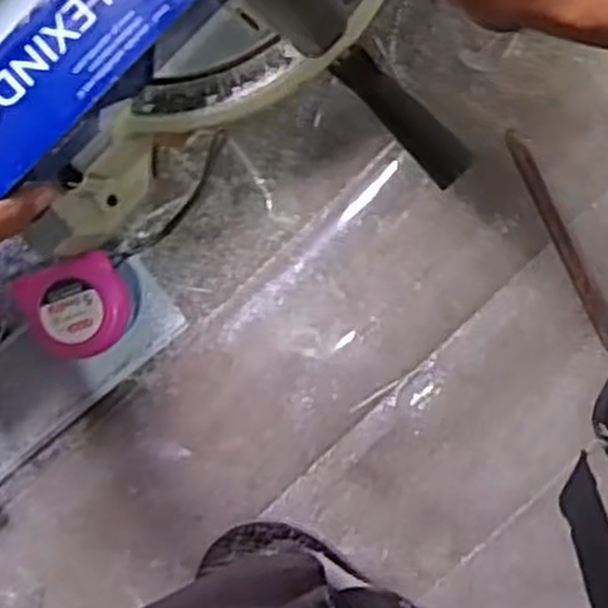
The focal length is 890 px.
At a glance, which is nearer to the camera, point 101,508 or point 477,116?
point 477,116

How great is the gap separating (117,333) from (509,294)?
267 millimetres

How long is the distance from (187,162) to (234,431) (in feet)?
0.622

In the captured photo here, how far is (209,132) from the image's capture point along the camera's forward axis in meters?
0.615

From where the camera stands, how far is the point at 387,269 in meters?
0.610

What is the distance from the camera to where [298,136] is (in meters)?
0.616

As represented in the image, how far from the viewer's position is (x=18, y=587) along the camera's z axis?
26.65 inches

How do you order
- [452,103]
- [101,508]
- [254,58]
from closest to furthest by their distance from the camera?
1. [254,58]
2. [452,103]
3. [101,508]

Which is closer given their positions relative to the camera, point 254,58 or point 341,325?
point 254,58

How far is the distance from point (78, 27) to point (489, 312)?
32.4cm

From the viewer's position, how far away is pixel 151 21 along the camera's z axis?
502mm

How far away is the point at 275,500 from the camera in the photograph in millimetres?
645

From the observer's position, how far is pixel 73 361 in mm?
644

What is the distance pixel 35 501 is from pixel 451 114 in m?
0.400

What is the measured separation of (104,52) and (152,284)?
7.30 inches

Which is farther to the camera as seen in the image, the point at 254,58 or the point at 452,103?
the point at 452,103

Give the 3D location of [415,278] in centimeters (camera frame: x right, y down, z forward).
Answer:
(7.6, -1.8, 60.4)

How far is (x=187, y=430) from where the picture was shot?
64.5 centimetres

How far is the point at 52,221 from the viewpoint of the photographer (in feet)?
1.860

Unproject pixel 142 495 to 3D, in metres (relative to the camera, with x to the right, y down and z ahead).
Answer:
(-0.111, 0.130, 0.656)

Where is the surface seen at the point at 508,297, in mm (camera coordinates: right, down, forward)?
(140, -5, 605)

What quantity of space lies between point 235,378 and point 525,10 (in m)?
0.395

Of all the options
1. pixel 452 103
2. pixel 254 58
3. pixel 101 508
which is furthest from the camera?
pixel 101 508
